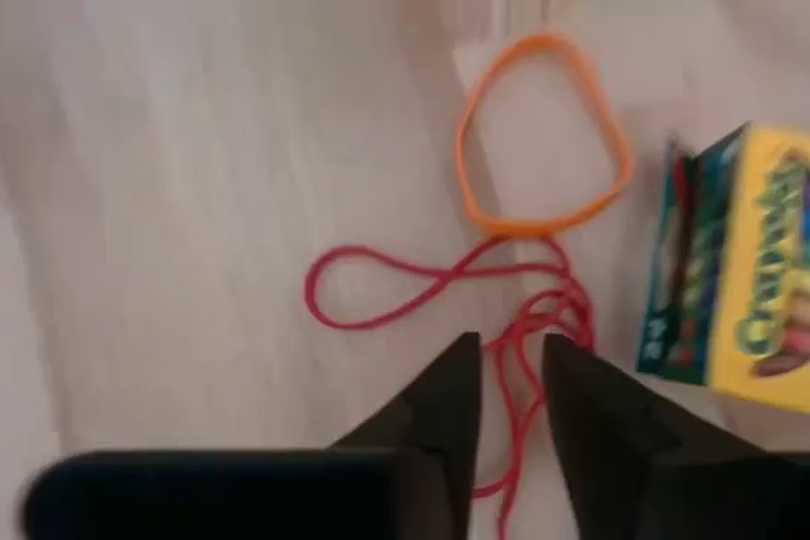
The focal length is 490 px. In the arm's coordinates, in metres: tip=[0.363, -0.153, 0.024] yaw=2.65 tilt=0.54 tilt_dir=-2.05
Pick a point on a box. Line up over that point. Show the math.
Box: pixel (794, 321)
Going straight down, the gripper lands at: (506, 360)
Offset right in the picture ~ 0.071 m
Offset up in the picture ~ 0.010 m
Picture right, in the arm's axes = (cos(yaw), sin(yaw)) = (cos(2.65), sin(2.65)) = (-0.882, 0.472)
Picture up, in the arm's axes = (-sin(yaw), cos(yaw)) = (-0.472, -0.882)
Move = offset right * picture right + offset up * picture up = 0.071 * (-0.882, 0.472) + 0.010 * (-0.472, -0.882) = (-0.067, 0.025) m
New position = tip + move = (0.363, -0.153) + (-0.067, 0.025) = (0.296, -0.128) m
Distance to move = sqrt((-0.067)**2 + 0.025**2) = 0.072 m
Lined up to begin with (within 0.02 m)? 0.072 >= 0.02, so no
